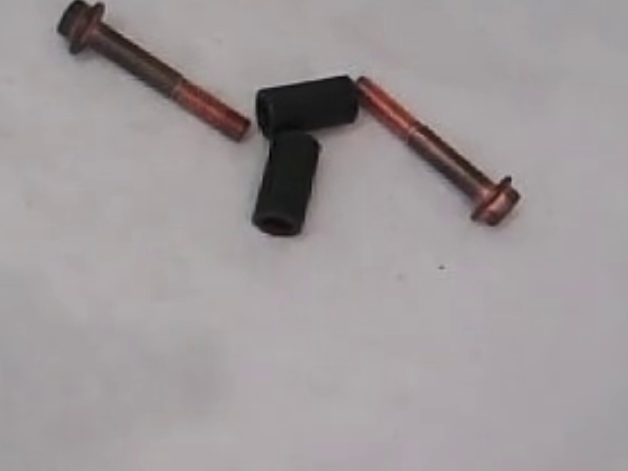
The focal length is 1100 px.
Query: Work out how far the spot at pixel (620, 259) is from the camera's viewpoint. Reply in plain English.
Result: Roughly 411 millimeters.
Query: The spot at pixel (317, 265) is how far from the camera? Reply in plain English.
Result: That's 380 millimeters.
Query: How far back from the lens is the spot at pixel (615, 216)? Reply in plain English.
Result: Around 417 millimeters.
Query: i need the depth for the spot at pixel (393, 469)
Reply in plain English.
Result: The spot at pixel (393, 469) sits about 360 millimeters away.
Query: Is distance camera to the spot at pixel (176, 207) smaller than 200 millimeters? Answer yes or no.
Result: no
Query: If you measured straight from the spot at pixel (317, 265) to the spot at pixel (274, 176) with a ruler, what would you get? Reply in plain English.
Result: 34 millimeters or so.
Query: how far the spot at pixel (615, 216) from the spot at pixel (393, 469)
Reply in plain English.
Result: Close to 133 millimeters.
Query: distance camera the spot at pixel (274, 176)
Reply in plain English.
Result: About 375 millimeters from the camera.
